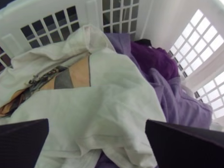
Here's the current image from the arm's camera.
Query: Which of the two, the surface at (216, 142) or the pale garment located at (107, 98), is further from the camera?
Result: The pale garment located at (107, 98).
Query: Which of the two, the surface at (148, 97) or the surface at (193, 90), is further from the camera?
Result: The surface at (193, 90).
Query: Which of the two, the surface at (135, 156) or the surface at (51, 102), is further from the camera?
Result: The surface at (51, 102).
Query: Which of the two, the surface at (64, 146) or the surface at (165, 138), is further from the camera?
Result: The surface at (64, 146).
